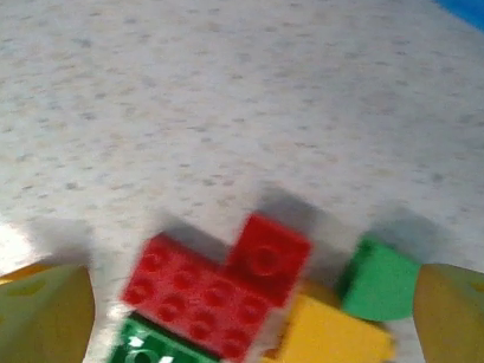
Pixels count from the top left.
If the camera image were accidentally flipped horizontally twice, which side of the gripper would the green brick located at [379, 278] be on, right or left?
Right
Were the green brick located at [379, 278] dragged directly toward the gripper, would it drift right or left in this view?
Left
